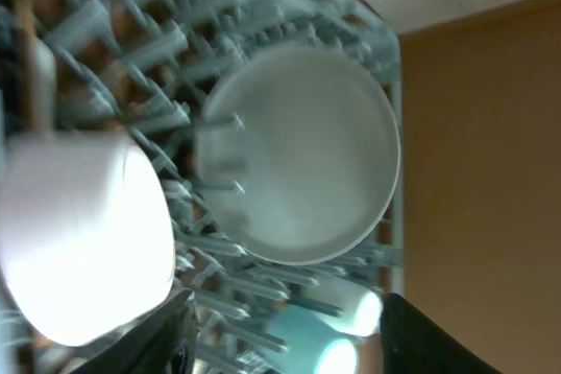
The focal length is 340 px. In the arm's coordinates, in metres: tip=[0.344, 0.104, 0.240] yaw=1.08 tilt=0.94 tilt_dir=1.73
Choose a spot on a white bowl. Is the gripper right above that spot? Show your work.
White bowl: pixel (78, 238)
Where the gripper would land: (111, 261)
Offset right in the image ≈ -0.015 m
Offset up in the image ≈ 0.013 m
Image right, in the arm's axes = (cos(yaw), sin(yaw)) = (cos(1.08), sin(1.08)) = (0.471, 0.882)
Image up, in the arm's axes = (-sin(yaw), cos(yaw)) = (-0.882, 0.471)
Move = offset right × image right + offset up × image up = -0.015 × (0.471, 0.882) + 0.013 × (-0.882, 0.471) = (-0.019, -0.007) m
Target = tip + move = (0.344, 0.104) + (-0.019, -0.007) = (0.325, 0.097) m
Distance to move = √((-0.019)² + (-0.007)²) = 0.02025 m
Lined up (within 0.02 m)? 0.02025 ≥ 0.02, so no
